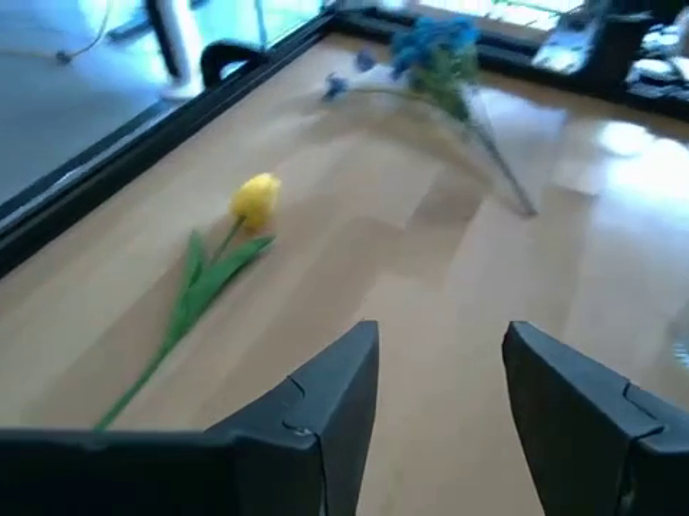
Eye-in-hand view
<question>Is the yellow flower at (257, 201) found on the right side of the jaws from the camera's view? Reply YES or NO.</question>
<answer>NO</answer>
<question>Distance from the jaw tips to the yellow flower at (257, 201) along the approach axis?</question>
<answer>around 25.7 centimeters</answer>
